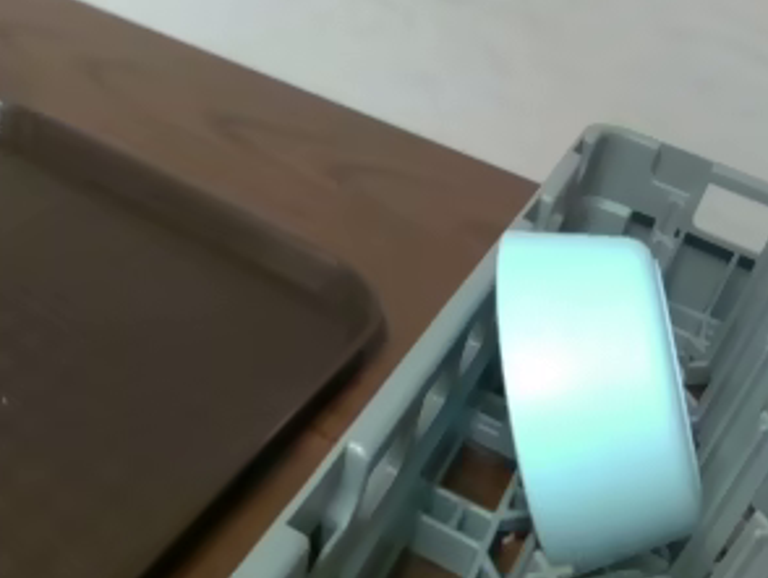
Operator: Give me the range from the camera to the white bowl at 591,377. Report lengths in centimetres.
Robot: 24.3
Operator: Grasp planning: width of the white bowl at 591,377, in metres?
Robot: 0.051
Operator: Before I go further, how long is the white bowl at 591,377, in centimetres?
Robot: 9.9
